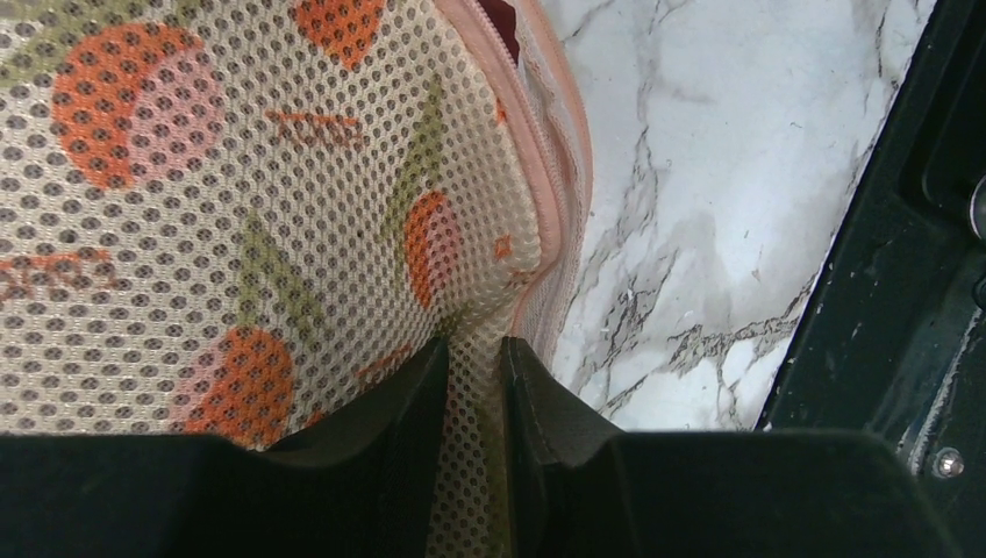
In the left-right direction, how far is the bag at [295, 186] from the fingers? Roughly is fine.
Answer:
33 millimeters to the left
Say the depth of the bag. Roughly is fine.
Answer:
100 millimeters
